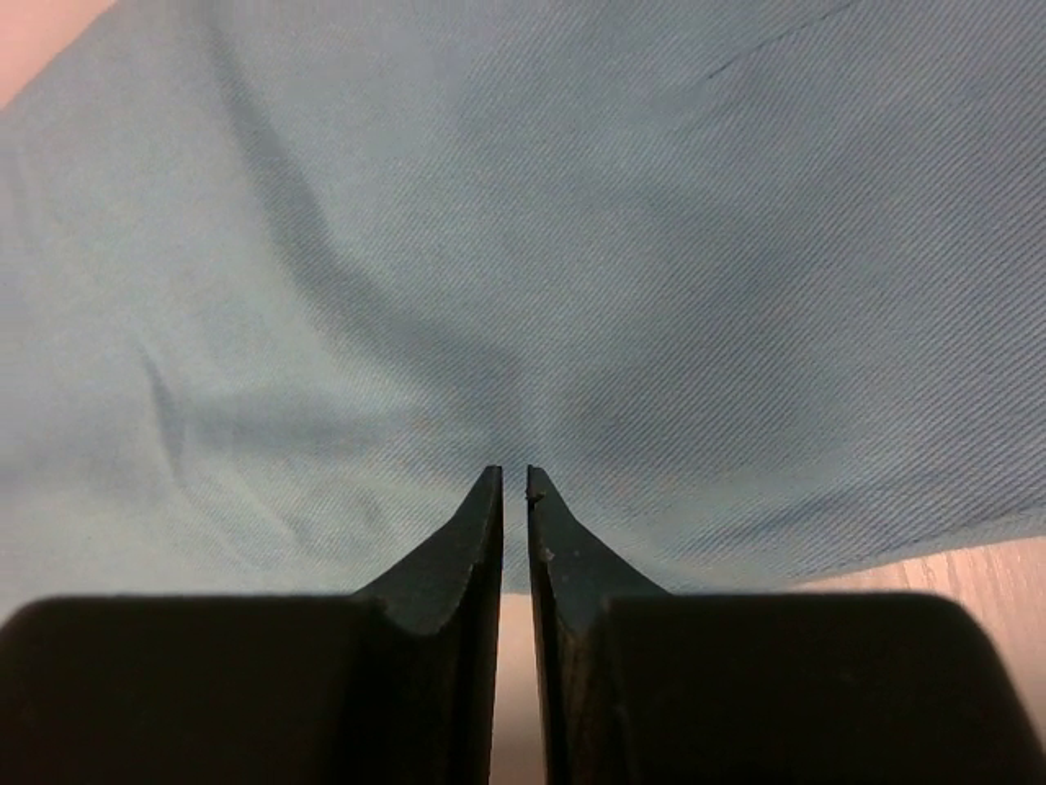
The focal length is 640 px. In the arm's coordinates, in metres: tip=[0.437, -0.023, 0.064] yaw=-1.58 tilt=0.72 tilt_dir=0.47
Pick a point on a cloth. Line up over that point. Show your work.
Cloth: pixel (703, 260)
Spot straight below the gripper: (567, 432)
Error right in the image ~ 0.035 m
Error up in the image ~ 0.049 m
Image right, in the arm's axes = (cos(yaw), sin(yaw)) = (cos(-1.58), sin(-1.58)) = (-0.009, -1.000)
Image up, in the arm's axes = (-sin(yaw), cos(yaw)) = (1.000, -0.009)
Move = error right * image right + error up * image up = 0.035 * (-0.009, -1.000) + 0.049 * (1.000, -0.009) = (0.049, -0.035) m
Target = tip + move = (0.437, -0.023) + (0.049, -0.035) = (0.486, -0.058) m
Distance to move = sqrt(0.049**2 + (-0.035)**2) = 0.060 m
Already lined up (within 0.02 m)? 0.060 >= 0.02, so no
